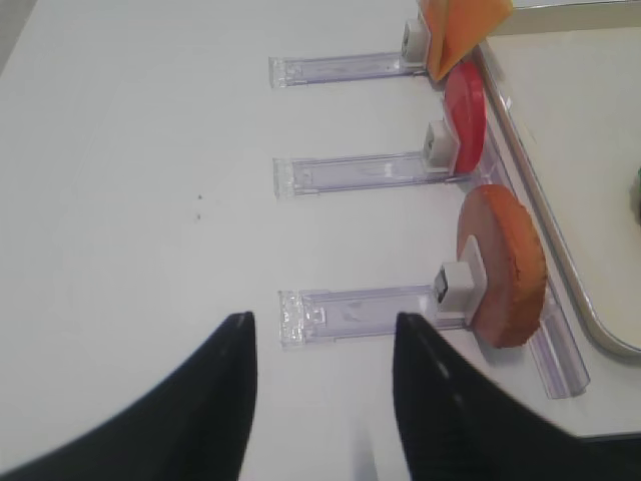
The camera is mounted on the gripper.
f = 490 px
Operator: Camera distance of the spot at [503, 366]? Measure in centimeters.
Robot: It's roughly 31.5 cm from the lens.
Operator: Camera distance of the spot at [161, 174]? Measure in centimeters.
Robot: The camera is 41.5 cm from the spot at [161, 174].
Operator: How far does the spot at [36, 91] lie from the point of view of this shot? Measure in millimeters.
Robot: Looks like 480 mm.
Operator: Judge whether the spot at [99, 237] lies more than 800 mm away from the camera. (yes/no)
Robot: No.
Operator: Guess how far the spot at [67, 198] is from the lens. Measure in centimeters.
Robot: It's about 40.2 cm away.
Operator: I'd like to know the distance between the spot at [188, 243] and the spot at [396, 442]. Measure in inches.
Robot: Straight line: 7.9 in.
